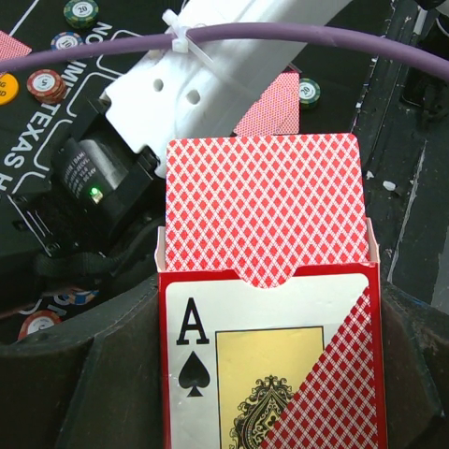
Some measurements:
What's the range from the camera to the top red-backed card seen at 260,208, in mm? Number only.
114
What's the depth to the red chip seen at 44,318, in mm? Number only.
377
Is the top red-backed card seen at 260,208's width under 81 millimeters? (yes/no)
Yes.
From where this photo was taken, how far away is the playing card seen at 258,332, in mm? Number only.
103
